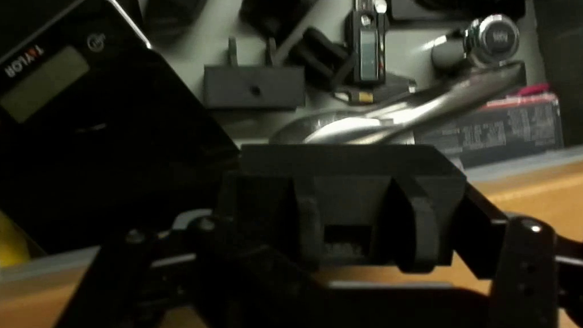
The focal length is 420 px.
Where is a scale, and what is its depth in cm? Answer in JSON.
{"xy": [86, 135], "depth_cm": 29.0}
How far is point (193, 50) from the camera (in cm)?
33.8
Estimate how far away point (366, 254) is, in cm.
14.0
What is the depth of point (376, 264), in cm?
13.9
